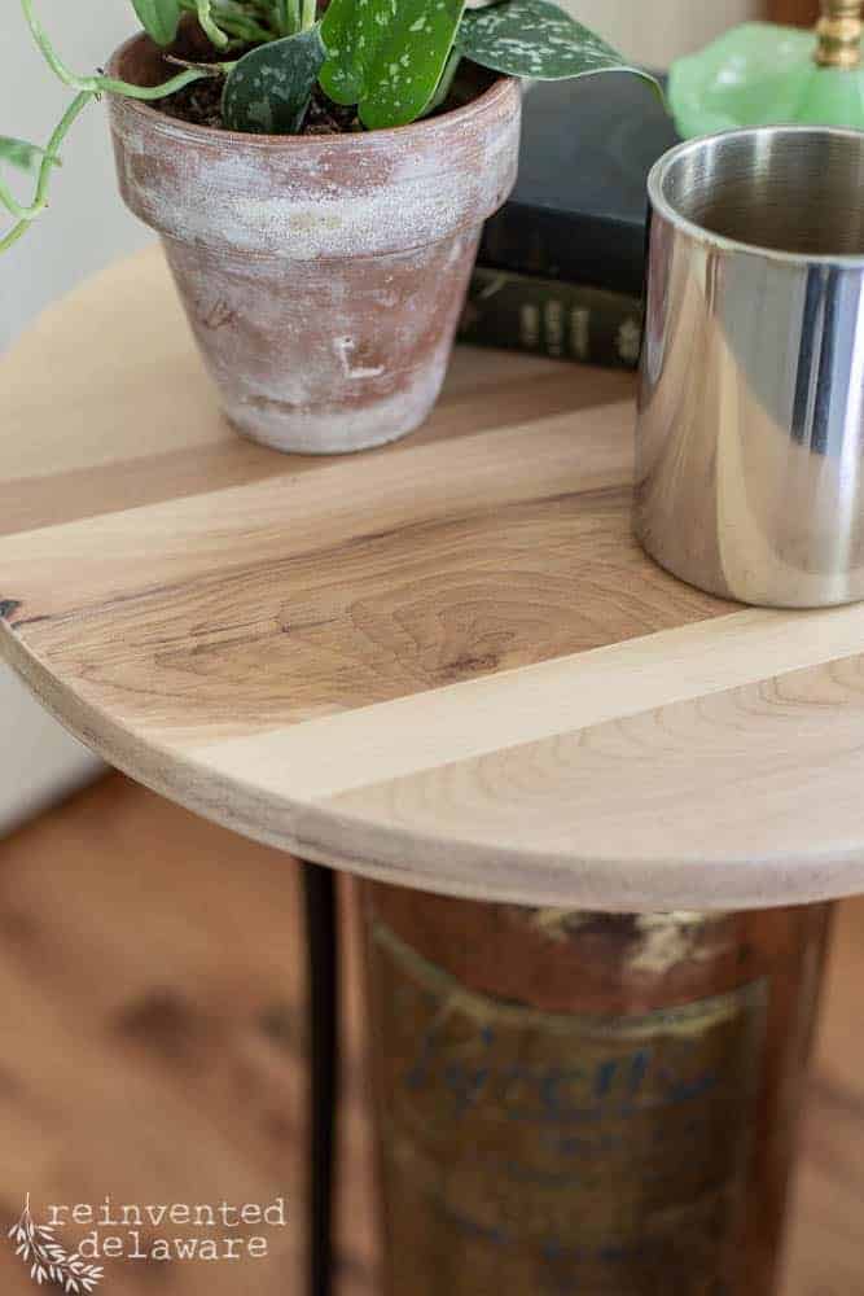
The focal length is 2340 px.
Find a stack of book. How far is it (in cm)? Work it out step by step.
Location: (574, 226)
Edge pixels: (540, 353), (613, 75)
Size in pixels = sqrt((613 - 540)^2 + (353 - 75)^2) = 287 px
Actual size ≈ 10.0 cm
Depth = focal length * actual size / size in pixels = 2340 * 10.0 / 287 = 81.5 cm
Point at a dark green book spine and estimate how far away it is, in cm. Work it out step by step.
Location: (552, 319)
Edge pixels: (465, 303), (640, 335)
Size in pixels = sqrt((640 - 465)^2 + (335 - 303)^2) = 178 px
Actual size ≈ 6.2 cm
Depth = focal length * actual size / size in pixels = 2340 * 6.2 / 178 = 81.5 cm
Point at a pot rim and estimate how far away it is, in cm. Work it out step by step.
Location: (314, 140)
Edge pixels: (112, 97), (520, 93)
Size in pixels = sqrt((520 - 112)^2 + (97 - 93)^2) = 408 px
Actual size ≈ 12.0 cm
Depth = focal length * actual size / size in pixels = 2340 * 12.0 / 408 = 68.8 cm
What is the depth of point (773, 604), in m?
0.698
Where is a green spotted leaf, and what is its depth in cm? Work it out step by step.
Location: (273, 86)
Edge pixels: (233, 130), (320, 33)
Size in pixels = sqrt((320 - 233)^2 + (130 - 33)^2) = 130 px
Actual size ≈ 3.9 cm
Depth = focal length * actual size / size in pixels = 2340 * 3.9 / 130 = 70.2 cm
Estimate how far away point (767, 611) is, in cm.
70.0
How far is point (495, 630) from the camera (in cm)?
69.3
